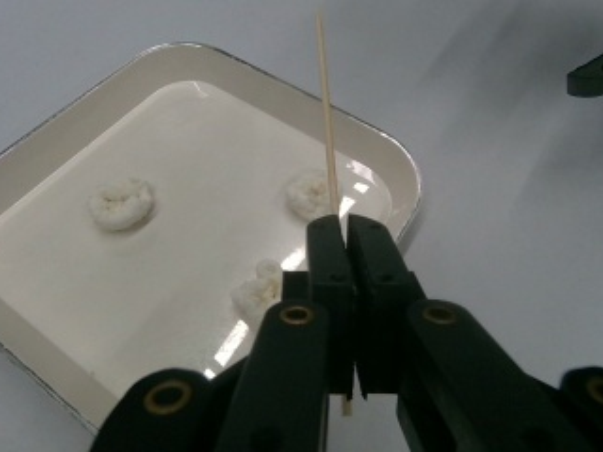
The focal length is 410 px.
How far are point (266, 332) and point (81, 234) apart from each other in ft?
0.425

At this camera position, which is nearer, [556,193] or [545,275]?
[545,275]

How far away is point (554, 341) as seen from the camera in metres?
0.152

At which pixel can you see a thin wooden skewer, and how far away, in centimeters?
(326,113), 17.9 centimeters

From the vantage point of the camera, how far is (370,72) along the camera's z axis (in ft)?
0.736

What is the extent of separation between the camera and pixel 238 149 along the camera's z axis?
0.619ft

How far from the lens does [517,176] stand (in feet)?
0.628

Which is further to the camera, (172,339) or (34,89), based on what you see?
(34,89)

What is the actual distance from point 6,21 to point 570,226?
0.317m

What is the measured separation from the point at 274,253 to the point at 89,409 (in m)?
0.080

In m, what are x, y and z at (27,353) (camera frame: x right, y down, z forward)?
(-0.088, 0.041, 0.130)

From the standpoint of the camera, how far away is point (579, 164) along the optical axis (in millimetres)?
197

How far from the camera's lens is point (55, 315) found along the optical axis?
0.146 metres

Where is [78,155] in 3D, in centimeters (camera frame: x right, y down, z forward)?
(-10.1, -3.2, 18.2)

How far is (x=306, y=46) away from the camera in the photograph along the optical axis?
233 mm

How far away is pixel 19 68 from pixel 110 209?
12.0 centimetres

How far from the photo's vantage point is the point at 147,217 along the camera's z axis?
16.8cm

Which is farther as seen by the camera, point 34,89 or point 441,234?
point 34,89
